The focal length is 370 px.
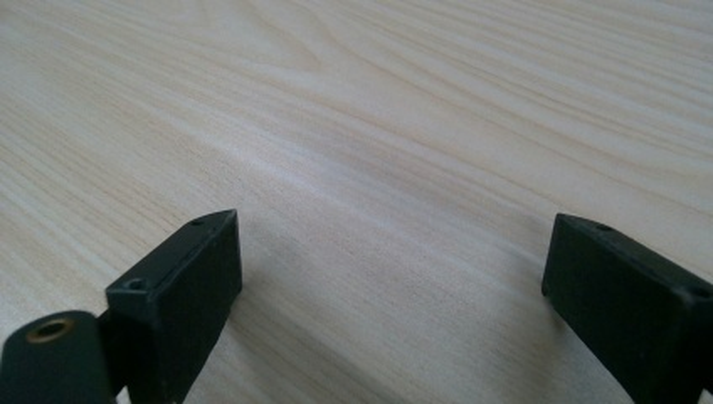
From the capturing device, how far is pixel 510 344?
95 mm

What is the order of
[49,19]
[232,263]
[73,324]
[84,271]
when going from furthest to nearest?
1. [49,19]
2. [84,271]
3. [232,263]
4. [73,324]

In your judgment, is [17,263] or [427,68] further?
[427,68]

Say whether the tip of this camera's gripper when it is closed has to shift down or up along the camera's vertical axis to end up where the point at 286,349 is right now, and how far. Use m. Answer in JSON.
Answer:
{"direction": "down", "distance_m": 0.031}

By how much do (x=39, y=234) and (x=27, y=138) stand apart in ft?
0.133

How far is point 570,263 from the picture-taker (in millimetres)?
78

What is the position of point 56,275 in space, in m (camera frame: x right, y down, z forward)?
(-0.085, 0.021, 0.103)

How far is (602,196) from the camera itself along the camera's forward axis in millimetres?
116

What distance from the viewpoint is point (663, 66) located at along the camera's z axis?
0.470 ft

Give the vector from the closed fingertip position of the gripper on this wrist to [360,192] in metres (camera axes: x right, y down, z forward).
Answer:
(-0.007, -0.009, 0.004)

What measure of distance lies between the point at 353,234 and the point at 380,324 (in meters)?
0.027

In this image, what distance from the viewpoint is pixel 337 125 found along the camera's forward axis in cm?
12.9

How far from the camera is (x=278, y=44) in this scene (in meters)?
0.149

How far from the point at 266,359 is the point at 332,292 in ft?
0.078

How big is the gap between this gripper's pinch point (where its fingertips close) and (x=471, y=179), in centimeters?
3.2

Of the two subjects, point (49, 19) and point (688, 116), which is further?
point (49, 19)

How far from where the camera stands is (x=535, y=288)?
0.102 m

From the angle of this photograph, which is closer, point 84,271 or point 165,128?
point 84,271

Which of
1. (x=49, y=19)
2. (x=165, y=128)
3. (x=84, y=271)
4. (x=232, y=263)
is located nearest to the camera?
(x=232, y=263)

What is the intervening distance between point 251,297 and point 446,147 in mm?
78

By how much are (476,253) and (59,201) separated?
0.425 ft

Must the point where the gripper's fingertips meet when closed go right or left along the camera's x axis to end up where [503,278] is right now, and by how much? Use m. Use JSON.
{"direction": "right", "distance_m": 0.033}

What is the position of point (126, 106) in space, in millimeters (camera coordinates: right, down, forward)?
(-84, -35, 132)

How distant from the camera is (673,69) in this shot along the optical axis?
0.142 meters

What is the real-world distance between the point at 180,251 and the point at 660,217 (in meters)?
0.134

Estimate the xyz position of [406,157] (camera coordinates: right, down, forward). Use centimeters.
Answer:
(1.7, -1.5, 12.3)

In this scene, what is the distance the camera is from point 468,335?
9.6 cm
